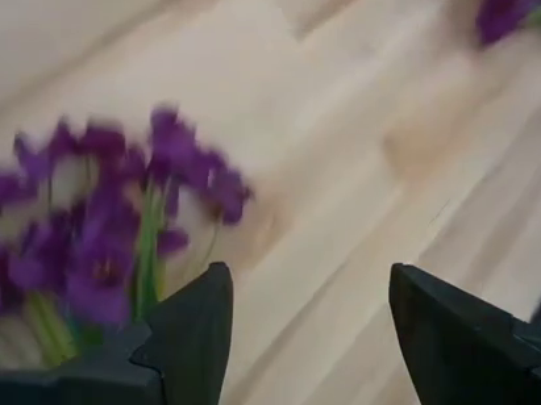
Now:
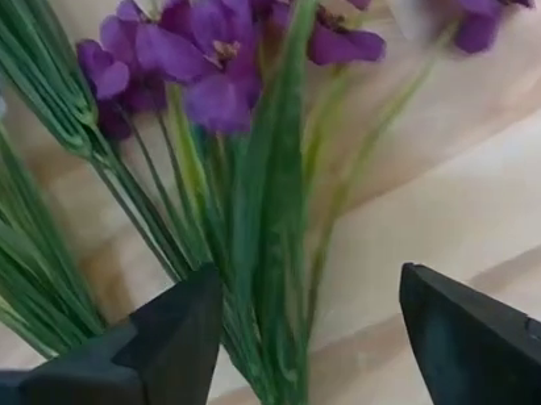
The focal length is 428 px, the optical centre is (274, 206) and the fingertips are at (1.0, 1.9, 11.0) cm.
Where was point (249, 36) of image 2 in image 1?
[115, 256]
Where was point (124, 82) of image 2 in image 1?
out of view
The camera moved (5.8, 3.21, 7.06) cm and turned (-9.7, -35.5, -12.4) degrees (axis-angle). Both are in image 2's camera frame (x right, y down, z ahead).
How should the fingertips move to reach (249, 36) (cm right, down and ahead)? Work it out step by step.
Same point in image 1: (115, 256)
Lens distortion: small
Without the rotation = (115, 256) rotated by (9.7, 35.5, 12.4) degrees = (389, 176)
Shift in x = 389 − 249 = 140 px
Pixels from centre = 389 − 274 = 115 px
Depth = (focal length × move right − pixels from centre × move ahead) / shift = (428 × 5.8 − 115 × 7.06) / 140 = (2482.4 − 811.9) / 140 = 1670.5 / 140 = 11.9 cm
Right of the camera = (x − centre x) × depth / focal length = (249 − 274) × 11.9 / 428 = -0.7 cm
Down from the camera = (y − centre y) × depth / focal length = (36 − 206) × 11.9 / 428 = -4.7 cm
Offset = (right, down, depth) − fingertips = (-0.7, -4.7, 11.9) − (1.0, 1.9, 11.0) = (-1.7, -6.6, 0.9) cm
Between the fingers? no
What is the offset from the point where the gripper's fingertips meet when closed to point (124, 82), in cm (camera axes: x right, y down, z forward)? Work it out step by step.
Same point in image 1: out of view, so can't triangulate
Depth ≈ 14.2 cm
Right of the camera = (x − centre x) × depth / focal length = (124 − 274) × 14.2 / 428 = -5.0 cm
Down from the camera = (y − centre y) × depth / focal length = (82 − 206) × 14.2 / 428 = -4.1 cm
Offset = (right, down, depth) − fingertips = (-5.0, -4.1, 14.2) − (1.0, 1.9, 11.0) = (-6.0, -6.0, 3.2) cm
Between the fingers? no
